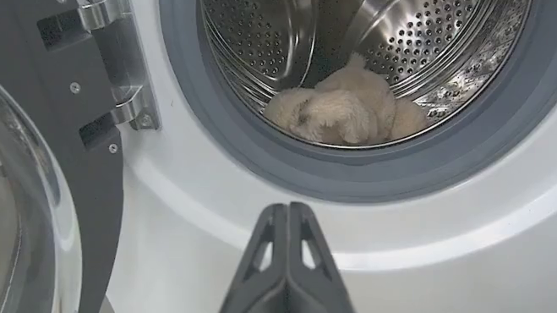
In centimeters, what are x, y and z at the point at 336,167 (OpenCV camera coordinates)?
(6.1, 1.3, 43.9)

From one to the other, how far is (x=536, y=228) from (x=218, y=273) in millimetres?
336

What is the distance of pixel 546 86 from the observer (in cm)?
33.5

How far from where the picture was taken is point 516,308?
0.461 m

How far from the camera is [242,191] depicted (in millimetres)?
419

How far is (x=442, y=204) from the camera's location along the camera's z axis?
1.341 feet

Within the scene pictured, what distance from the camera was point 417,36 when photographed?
683 millimetres

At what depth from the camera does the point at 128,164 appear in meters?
0.385

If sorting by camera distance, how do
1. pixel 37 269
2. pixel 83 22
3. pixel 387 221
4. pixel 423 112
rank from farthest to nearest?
pixel 423 112 → pixel 387 221 → pixel 83 22 → pixel 37 269

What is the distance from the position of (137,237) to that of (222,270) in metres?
0.097

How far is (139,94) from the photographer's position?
1.167 feet

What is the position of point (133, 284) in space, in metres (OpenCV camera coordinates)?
(-0.169, 0.150, 0.477)

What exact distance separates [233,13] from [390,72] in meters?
0.277

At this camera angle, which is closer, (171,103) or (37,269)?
(37,269)

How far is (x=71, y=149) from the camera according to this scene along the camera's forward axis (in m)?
0.293

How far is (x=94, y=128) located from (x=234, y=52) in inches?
16.94

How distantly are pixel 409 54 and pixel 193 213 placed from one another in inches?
18.55

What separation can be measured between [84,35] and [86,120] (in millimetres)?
58

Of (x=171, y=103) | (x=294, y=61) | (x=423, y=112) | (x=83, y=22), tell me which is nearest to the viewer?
(x=83, y=22)

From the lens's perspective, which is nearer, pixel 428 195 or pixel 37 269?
pixel 37 269

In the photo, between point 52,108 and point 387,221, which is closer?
point 52,108

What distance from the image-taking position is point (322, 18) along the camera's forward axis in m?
0.690

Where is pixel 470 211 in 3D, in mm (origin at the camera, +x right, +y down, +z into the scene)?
(196, 56, 409)
